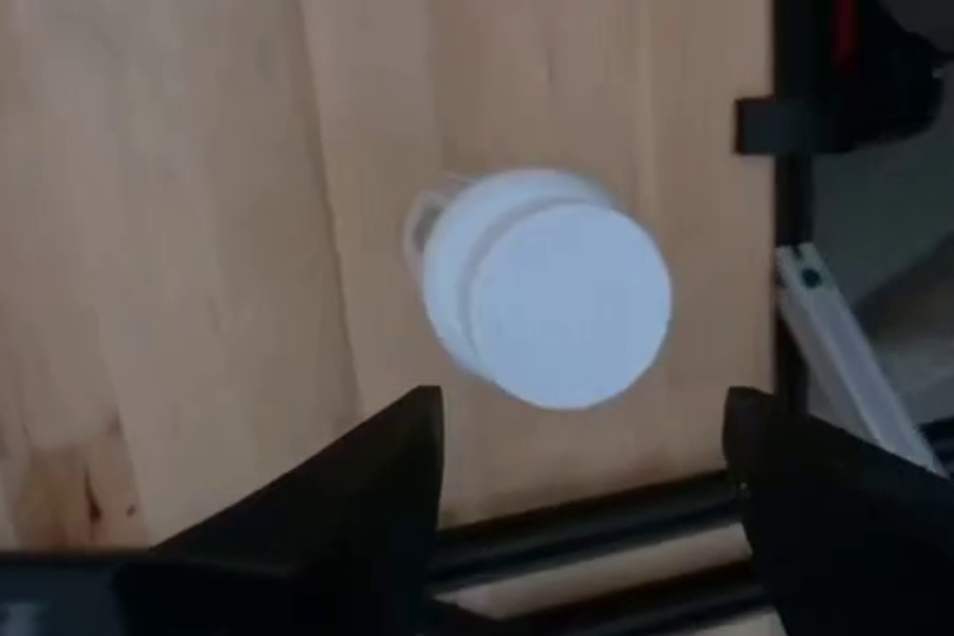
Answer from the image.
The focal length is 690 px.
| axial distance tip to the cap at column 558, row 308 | 58 mm |
